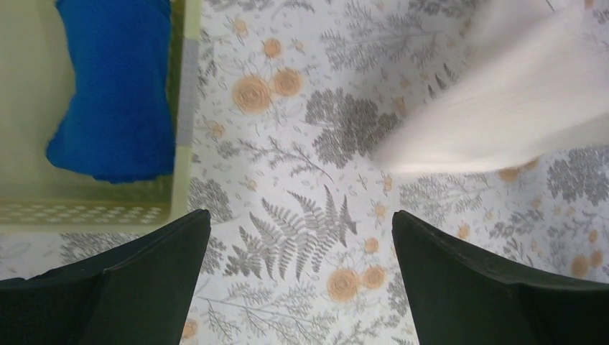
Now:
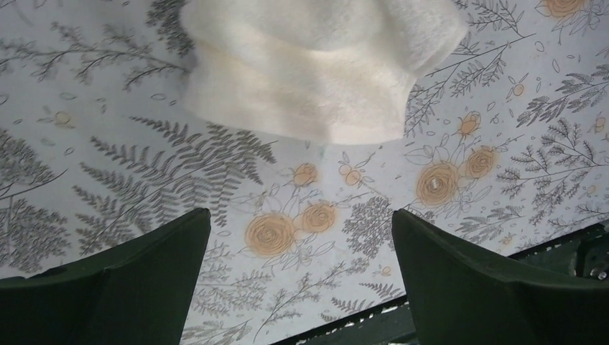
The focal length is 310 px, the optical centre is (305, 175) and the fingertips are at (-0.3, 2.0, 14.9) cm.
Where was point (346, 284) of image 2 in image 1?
[383, 336]
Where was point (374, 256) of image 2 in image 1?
[403, 315]
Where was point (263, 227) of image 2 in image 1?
[340, 278]
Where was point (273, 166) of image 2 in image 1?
[355, 236]
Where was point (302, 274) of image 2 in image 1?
[356, 321]
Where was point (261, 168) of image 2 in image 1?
[347, 236]
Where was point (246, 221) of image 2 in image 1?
[331, 271]
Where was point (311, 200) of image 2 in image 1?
[372, 263]
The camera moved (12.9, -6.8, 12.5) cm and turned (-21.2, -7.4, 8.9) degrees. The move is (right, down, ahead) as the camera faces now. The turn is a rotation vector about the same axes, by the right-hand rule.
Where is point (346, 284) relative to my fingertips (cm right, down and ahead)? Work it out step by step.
Match in image 1: (383, 336)
Lens distortion: small
Corrected for the turn = (383, 336) rotated by (21.2, 7.4, -8.9) degrees = (431, 197)
Parallax in y = 197 − 284 = -87 px
Pixels from centre = 197 − 175 = 22 px
Depth = (focal length × move down − pixels from centre × move ahead) ÷ parallax = (310 × (-6.8) − 22 × 12.5) ÷ (-87) = (-2108 − 275) ÷ (-87) = -2383 ÷ (-87) = 27.4 cm
Right of the camera = (x − centre x) × depth ÷ focal length = (346 − 305) × 27.4 ÷ 310 = 3.6 cm
Down from the camera = (y − centre y) × depth ÷ focal length = (284 − 175) × 27.4 ÷ 310 = 9.6 cm
Offset = (right, down, depth) − fingertips = (3.6, 9.6, 27.4) − (-0.3, 2.0, 14.9) = (3.9, 7.6, 12.5) cm
Between the fingers? no
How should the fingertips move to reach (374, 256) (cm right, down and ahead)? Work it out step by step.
Match in image 1: (403, 315)
Lens distortion: small
Corrected for the turn = (403, 315) rotated by (21.2, 7.4, -8.9) degrees = (451, 177)
Parallax in y = 177 − 256 = -79 px
Pixels from centre = 177 − 175 = 2 px
Depth = (focal length × move down − pixels from centre × move ahead) ÷ parallax = (310 × (-6.8) − 2 × 12.5) ÷ (-79) = (-2108 − 25) ÷ (-79) = -2133 ÷ (-79) = 27.0 cm
Right of the camera = (x − centre x) × depth ÷ focal length = (374 − 305) × 27.0 ÷ 310 = 6.0 cm
Down from the camera = (y − centre y) × depth ÷ focal length = (256 − 175) × 27.0 ÷ 310 = 7.1 cm
Offset = (right, down, depth) − fingertips = (6.0, 7.1, 27.0) − (-0.3, 2.0, 14.9) = (6.3, 5.1, 12.1) cm
Between the fingers? no
